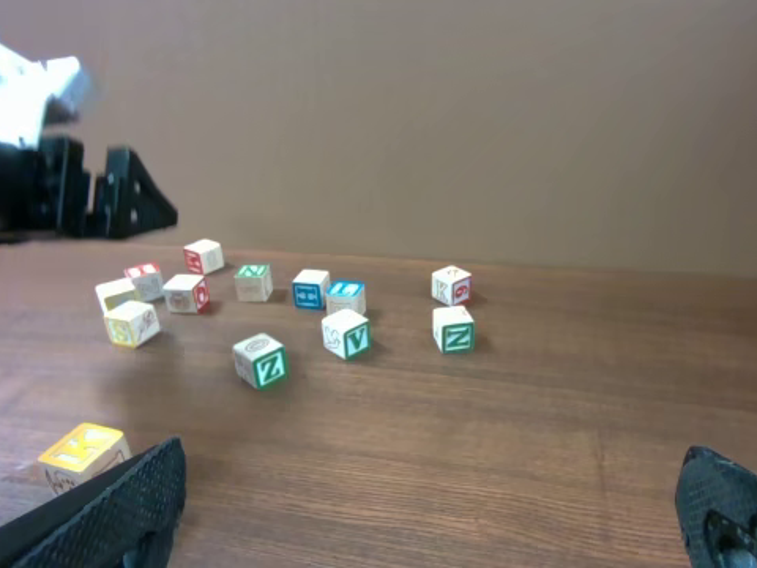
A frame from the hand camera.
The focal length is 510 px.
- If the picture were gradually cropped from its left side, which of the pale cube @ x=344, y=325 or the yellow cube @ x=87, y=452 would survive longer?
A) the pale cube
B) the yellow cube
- A
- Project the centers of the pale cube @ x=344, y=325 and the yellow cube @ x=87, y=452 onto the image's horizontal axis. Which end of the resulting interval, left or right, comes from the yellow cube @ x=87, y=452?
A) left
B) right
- A
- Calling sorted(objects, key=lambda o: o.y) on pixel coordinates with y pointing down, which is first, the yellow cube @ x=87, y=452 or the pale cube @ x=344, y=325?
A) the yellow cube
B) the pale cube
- B
